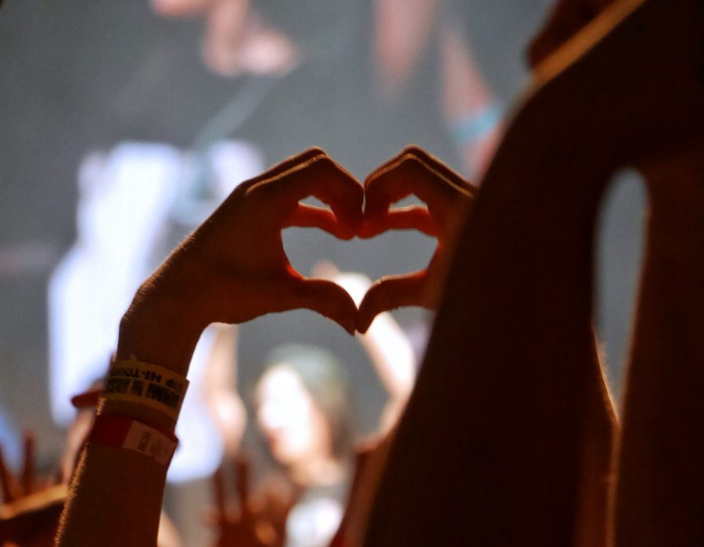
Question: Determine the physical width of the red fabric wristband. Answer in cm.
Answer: about 1.9 centimetres

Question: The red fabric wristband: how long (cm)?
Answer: about 5.8 centimetres

